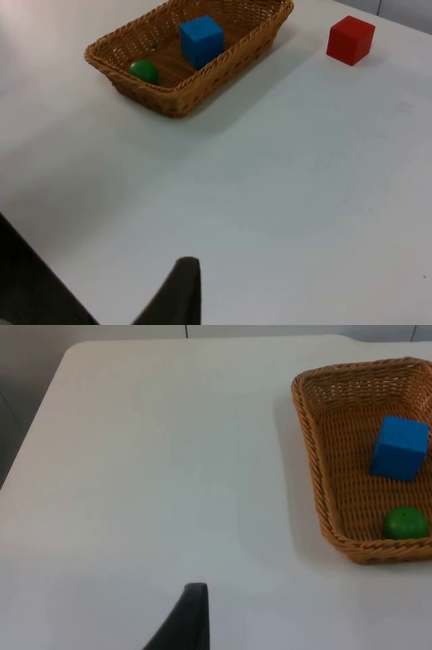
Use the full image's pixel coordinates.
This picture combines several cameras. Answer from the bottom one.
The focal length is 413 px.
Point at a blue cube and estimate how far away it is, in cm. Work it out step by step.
Pixel: (399, 449)
Opposite edges: (393, 479), (407, 419)
Size in the image = √((407 − 393)² + (479 − 419)²) = 62 px
Real size ≈ 6.9 cm
Distance from the camera = focal length × real size ÷ size in the image = 413 × 6.9 ÷ 62 = 46.0 cm
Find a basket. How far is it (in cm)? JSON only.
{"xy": [307, 440], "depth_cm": 48.3}
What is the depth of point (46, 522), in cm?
49.7
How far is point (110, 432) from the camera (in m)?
0.594
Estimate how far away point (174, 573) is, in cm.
44.6
